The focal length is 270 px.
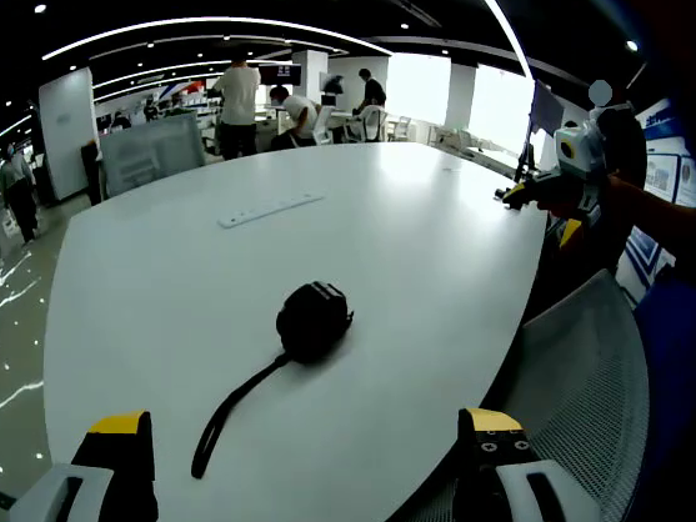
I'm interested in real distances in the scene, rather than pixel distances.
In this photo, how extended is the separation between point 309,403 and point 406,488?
0.14 m

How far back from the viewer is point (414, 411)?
26.0 cm

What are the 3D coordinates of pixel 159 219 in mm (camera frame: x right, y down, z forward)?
(-488, -122, 563)

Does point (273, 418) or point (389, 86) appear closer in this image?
point (273, 418)

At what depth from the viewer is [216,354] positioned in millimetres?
291

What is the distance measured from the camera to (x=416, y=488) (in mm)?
186

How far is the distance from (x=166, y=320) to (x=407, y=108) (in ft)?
18.79

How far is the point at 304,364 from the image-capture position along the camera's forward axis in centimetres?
29.8

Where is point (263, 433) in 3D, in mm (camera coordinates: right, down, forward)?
(-84, 178, 221)

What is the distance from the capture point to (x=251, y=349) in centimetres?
30.6

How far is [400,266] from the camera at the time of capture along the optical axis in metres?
0.47

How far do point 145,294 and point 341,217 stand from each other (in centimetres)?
44.2

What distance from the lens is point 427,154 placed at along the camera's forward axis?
1360 mm

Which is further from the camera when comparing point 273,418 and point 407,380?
point 407,380

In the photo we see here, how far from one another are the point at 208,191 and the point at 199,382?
24.86 inches

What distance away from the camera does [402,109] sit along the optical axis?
483.0cm

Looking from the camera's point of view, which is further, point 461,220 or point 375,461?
point 461,220
